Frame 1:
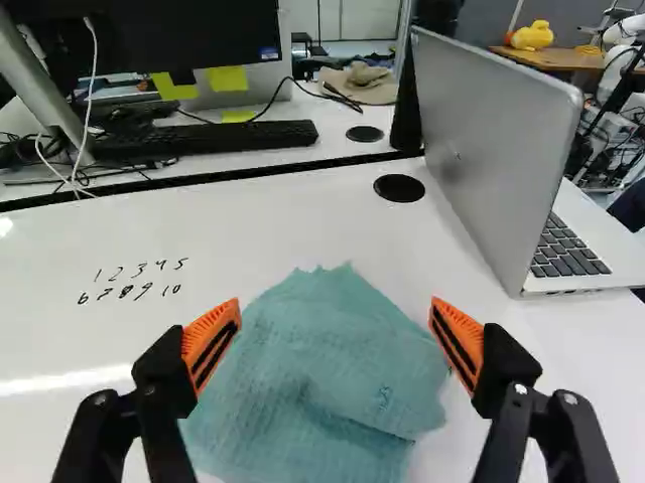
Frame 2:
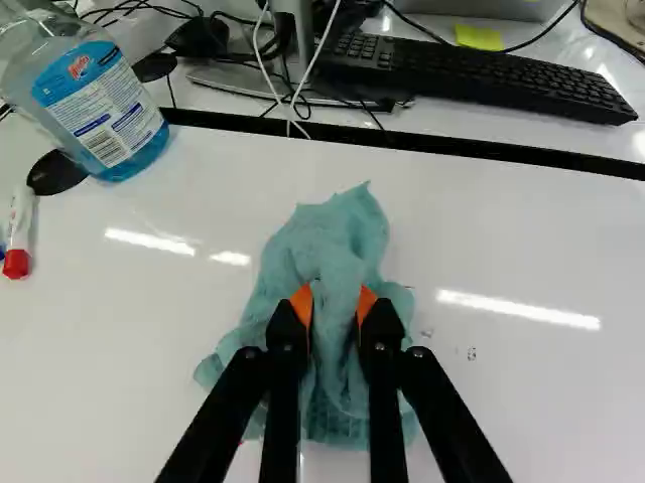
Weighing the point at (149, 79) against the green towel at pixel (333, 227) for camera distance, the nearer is the green towel at pixel (333, 227).
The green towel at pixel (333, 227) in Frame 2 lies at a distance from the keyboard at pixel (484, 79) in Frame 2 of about 12.6 inches.
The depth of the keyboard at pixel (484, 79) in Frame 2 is 12.2 inches.
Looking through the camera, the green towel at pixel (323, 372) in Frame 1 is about 7.1 inches away.
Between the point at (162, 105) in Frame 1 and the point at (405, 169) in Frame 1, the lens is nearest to the point at (405, 169) in Frame 1.
